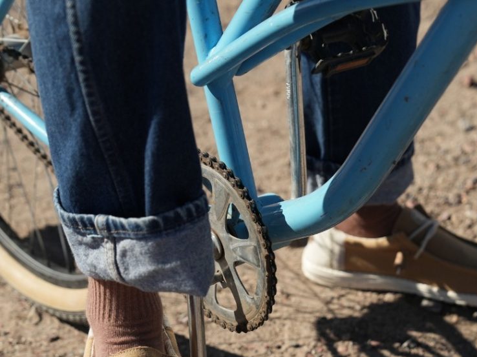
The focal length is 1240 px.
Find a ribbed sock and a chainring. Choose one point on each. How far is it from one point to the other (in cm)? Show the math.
Ribbed sock: at (122, 319), depth ≈ 115.9 cm
Chainring: at (237, 252), depth ≈ 119.7 cm
Difference in the image plane ≈ 12.2 cm
Depth difference = 119.7 − 115.9 = 3.8 cm
Straight-line distance = √(difference in the image plane² + depth difference²) = √(12.2² + 3.8²) = 12.8 cm
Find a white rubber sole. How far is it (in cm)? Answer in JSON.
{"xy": [386, 284], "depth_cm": 157.1}
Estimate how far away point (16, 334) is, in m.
1.534
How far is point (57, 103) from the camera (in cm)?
100.8
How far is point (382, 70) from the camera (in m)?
1.344
